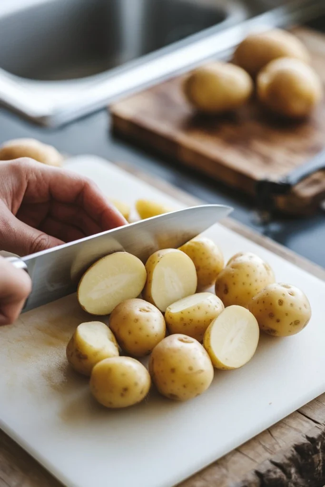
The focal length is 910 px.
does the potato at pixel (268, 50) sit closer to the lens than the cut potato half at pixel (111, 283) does No
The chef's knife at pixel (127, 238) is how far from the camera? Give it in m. 0.771 m
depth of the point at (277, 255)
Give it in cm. 86.3 cm
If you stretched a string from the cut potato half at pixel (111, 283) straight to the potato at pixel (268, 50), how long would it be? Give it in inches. 18.1 in
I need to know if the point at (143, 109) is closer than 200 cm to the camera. Yes
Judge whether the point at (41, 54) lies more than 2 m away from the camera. No
